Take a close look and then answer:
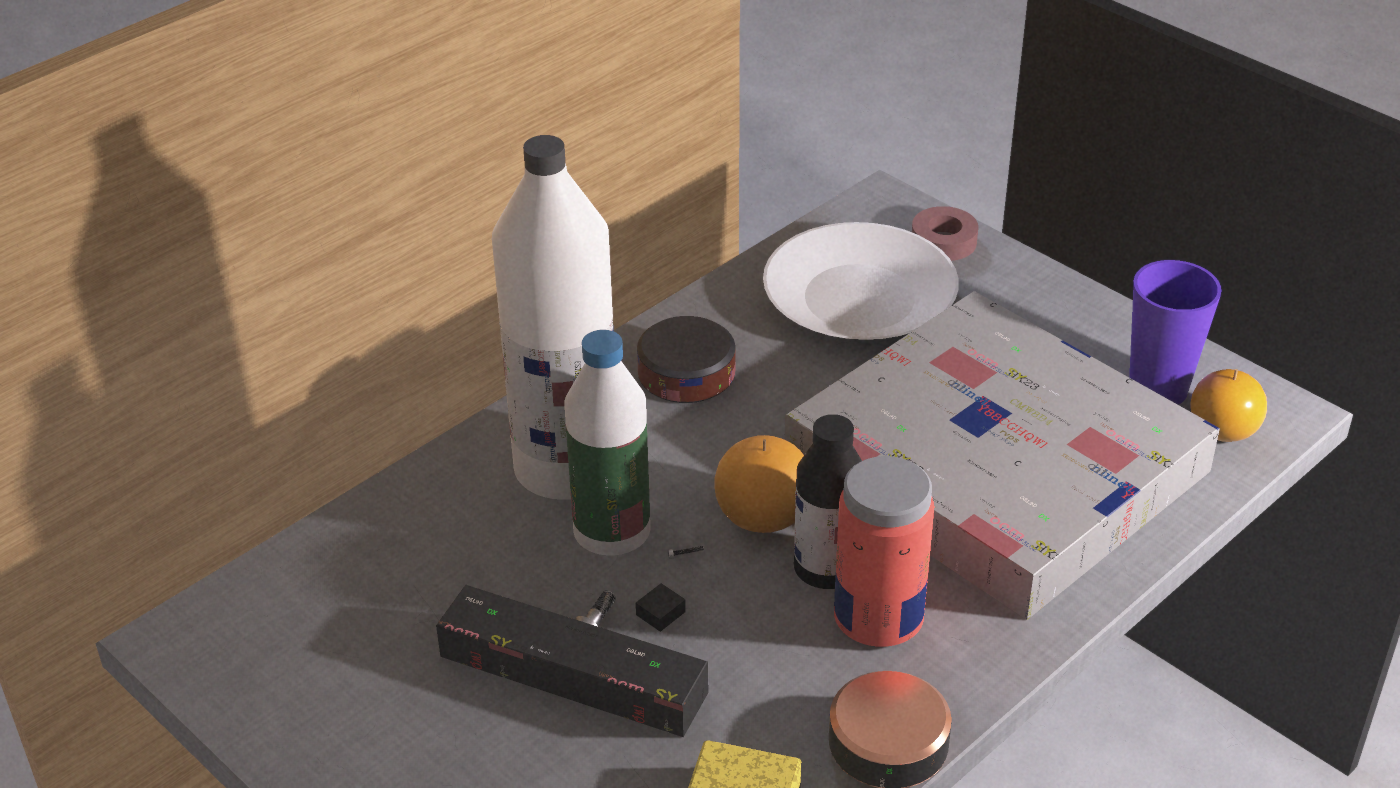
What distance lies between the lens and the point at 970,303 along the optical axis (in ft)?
5.59

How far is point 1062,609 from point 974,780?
785 mm

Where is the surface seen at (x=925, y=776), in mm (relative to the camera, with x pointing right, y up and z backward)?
(157, -265, -1360)

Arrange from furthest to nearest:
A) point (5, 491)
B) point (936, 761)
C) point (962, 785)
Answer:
point (962, 785)
point (5, 491)
point (936, 761)

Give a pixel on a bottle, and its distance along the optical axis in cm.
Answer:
(821, 499), 145.2 cm

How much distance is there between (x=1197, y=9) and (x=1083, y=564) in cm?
229.8

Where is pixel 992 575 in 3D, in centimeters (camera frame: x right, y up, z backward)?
(22.2, -13.8, -148.9)

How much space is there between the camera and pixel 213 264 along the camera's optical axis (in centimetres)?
166.2

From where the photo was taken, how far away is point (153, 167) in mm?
1570

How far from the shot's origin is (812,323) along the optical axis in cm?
174.3

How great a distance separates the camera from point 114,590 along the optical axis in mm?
1755

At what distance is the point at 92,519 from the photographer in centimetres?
169.7

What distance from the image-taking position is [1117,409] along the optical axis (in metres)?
1.59

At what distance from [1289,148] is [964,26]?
1.71 m

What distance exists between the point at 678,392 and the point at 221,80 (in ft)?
1.49

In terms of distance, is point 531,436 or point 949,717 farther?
point 531,436

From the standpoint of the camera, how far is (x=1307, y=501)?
2.07 meters

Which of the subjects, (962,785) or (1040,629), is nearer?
(1040,629)
